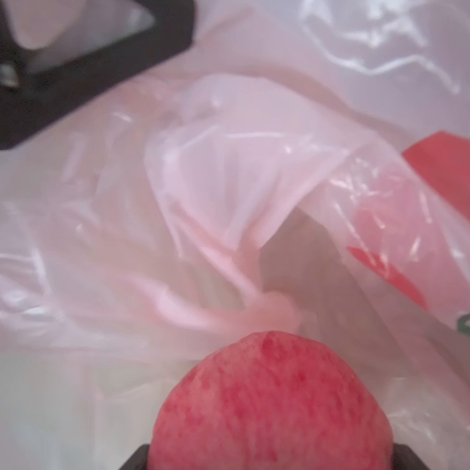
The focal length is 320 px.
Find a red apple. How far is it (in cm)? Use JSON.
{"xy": [267, 417], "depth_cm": 7.8}
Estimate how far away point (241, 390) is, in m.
0.081
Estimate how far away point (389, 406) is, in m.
0.154
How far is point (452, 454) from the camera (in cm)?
14.4
